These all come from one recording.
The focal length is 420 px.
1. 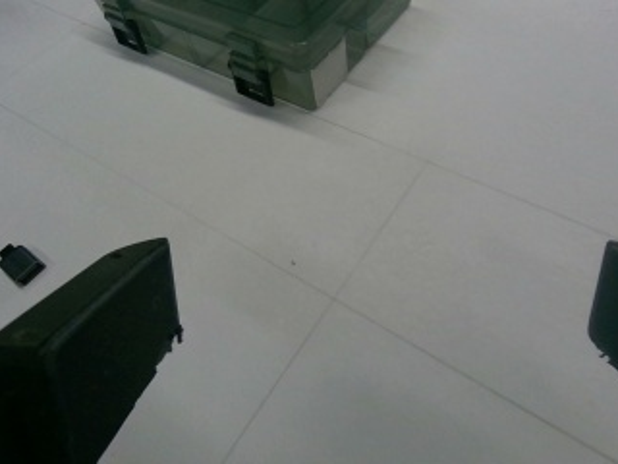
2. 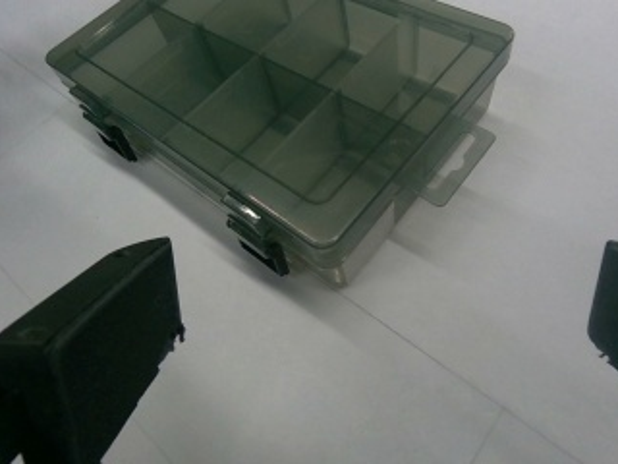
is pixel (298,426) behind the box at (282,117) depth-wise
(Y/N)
N
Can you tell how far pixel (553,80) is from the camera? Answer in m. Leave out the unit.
0.216
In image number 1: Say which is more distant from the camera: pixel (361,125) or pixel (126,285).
pixel (361,125)
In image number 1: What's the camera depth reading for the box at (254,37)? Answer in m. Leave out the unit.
0.230
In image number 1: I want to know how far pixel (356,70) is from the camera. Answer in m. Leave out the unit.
0.272
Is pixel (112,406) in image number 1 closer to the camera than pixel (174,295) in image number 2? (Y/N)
Y
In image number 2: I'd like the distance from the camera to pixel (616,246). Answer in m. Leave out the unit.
0.080
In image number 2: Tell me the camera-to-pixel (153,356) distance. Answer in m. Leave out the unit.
0.084
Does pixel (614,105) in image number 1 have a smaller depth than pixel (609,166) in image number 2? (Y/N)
N
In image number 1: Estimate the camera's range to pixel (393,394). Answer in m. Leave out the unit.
0.169
